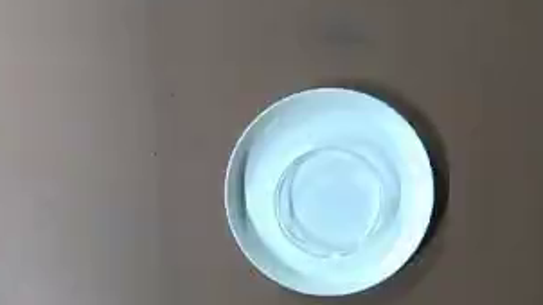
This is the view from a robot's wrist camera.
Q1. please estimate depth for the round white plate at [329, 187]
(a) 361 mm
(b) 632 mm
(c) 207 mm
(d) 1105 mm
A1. b

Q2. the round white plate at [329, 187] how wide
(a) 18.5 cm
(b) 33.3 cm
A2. a

